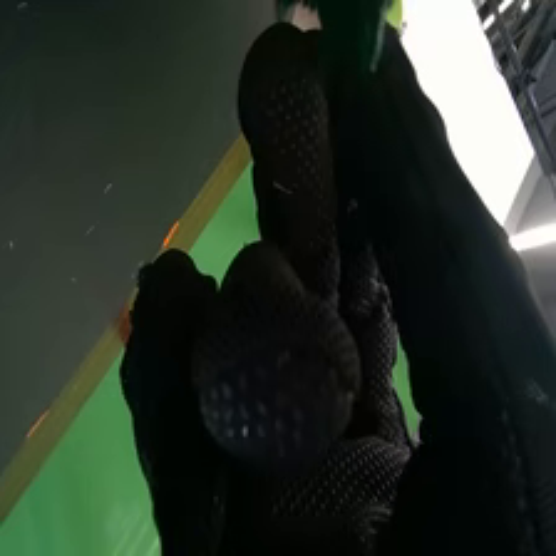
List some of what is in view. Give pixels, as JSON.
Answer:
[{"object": "green sprig", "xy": [376, 31]}]

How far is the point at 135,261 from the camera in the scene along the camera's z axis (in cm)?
25.4
